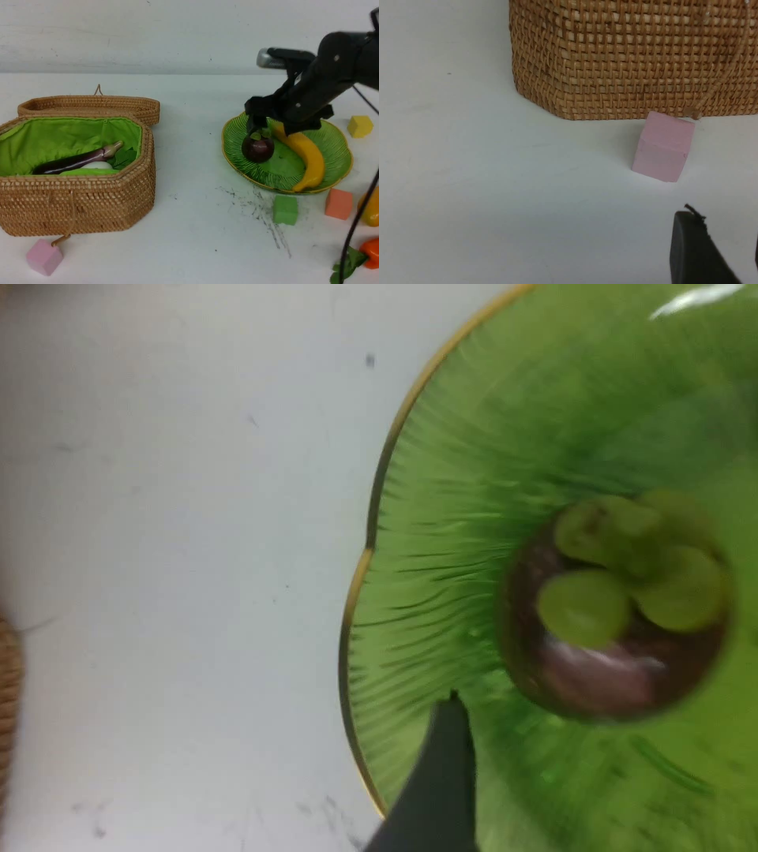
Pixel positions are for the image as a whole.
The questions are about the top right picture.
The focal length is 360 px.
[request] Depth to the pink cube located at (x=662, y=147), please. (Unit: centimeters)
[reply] About 24.4 cm.
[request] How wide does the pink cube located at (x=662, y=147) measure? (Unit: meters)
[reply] About 0.034 m.
